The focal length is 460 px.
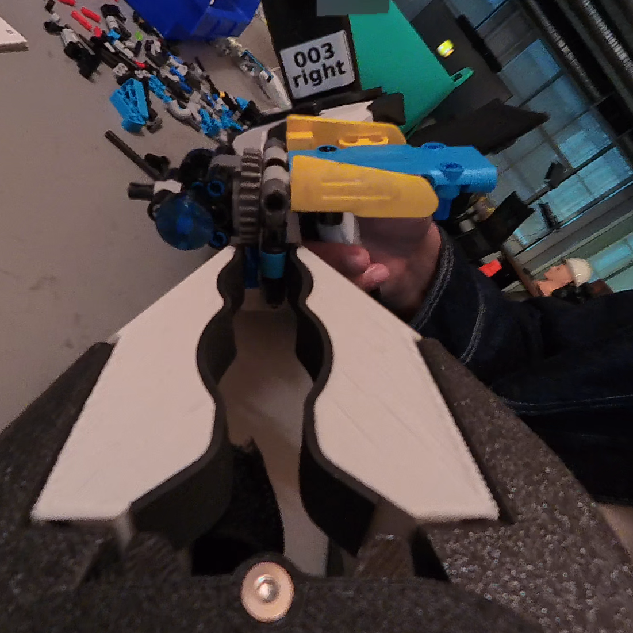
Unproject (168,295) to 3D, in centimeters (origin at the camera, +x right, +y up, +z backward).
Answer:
(-3.5, 0.5, -10.3)

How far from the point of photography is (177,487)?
66mm

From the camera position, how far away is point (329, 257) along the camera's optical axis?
0.793 ft

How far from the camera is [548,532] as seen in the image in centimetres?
6.6

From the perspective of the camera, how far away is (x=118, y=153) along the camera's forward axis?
267 millimetres

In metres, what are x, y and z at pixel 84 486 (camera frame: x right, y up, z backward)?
(-0.034, -0.024, -0.065)

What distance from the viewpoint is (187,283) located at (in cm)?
10.8

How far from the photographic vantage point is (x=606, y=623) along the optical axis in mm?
58

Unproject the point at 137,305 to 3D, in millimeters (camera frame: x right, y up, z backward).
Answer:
(-86, 6, -210)

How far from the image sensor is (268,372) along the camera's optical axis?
26.4 centimetres

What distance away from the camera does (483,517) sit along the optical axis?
6.8 cm

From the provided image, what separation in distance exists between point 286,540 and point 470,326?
0.241 meters

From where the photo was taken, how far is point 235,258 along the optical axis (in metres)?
0.119
